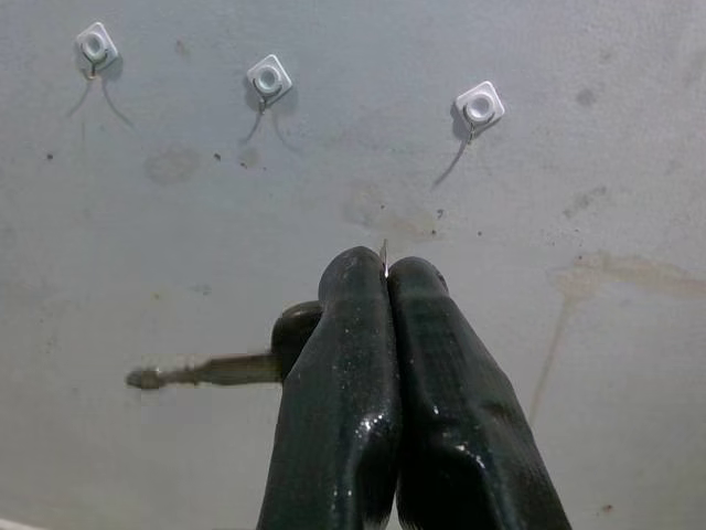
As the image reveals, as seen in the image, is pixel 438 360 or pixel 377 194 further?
pixel 377 194

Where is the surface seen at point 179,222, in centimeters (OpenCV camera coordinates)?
(-23.2, -5.2, 59.4)

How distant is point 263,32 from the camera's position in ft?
1.629

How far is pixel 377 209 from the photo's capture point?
1.770 feet

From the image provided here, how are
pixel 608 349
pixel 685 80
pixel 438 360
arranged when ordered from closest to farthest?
pixel 438 360 → pixel 685 80 → pixel 608 349

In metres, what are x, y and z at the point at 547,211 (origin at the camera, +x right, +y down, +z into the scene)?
(0.219, -0.057, 0.507)

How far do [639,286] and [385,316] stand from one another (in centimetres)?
55.2

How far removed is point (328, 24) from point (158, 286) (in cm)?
41.1

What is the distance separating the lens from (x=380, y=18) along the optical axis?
18.63 inches

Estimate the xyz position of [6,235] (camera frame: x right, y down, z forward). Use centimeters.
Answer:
(-51.3, -3.9, 65.8)

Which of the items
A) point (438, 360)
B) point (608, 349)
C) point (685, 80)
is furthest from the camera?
point (608, 349)

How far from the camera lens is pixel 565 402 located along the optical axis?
57.9 centimetres

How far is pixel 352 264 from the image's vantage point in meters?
0.088

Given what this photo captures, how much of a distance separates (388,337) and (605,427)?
25.12 inches

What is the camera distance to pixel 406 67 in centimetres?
48.4

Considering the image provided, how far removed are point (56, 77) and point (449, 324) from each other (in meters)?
0.665

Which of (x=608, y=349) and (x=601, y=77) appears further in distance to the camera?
(x=608, y=349)

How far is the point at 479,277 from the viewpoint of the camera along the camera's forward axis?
54.5 centimetres

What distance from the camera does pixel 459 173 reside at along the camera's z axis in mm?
510

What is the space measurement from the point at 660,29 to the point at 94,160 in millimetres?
664

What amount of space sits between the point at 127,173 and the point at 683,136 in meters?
0.648

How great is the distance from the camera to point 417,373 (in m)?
0.063
